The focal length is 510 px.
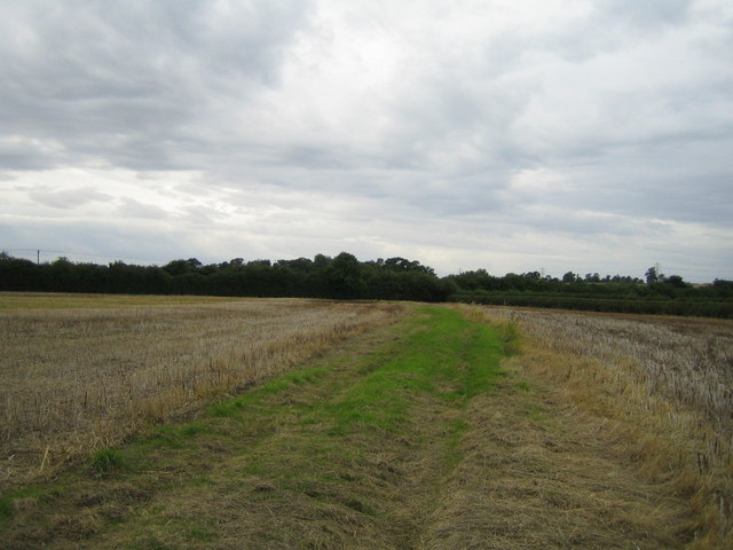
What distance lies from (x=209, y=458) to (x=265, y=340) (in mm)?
14658

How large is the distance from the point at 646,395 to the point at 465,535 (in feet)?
30.1

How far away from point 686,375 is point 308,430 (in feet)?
48.9

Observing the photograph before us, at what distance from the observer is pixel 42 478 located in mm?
6859

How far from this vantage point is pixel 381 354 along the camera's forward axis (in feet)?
68.0

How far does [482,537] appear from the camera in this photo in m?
5.78

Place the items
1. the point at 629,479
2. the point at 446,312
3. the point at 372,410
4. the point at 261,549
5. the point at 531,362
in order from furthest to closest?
the point at 446,312
the point at 531,362
the point at 372,410
the point at 629,479
the point at 261,549

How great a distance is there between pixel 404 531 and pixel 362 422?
12.9ft

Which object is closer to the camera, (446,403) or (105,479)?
(105,479)

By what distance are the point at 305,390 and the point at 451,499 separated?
7204 mm

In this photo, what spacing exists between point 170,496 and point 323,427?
3704 mm

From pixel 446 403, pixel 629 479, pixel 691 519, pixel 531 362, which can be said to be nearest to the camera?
pixel 691 519

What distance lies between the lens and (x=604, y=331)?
38.9 m

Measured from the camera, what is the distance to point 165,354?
18.7m

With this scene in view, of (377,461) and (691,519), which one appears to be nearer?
(691,519)

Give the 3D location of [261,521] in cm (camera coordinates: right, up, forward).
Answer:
(-122, -286, 592)

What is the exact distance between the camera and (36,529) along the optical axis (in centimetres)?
556

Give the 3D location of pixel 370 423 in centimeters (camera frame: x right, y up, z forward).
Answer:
(8, -293, 1008)

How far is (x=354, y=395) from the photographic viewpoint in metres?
12.7

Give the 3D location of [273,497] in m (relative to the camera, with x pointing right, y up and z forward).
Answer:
(-1.20, -2.86, 6.55)

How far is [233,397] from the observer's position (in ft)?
40.4

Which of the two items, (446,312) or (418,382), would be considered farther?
(446,312)

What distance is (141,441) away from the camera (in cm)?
859
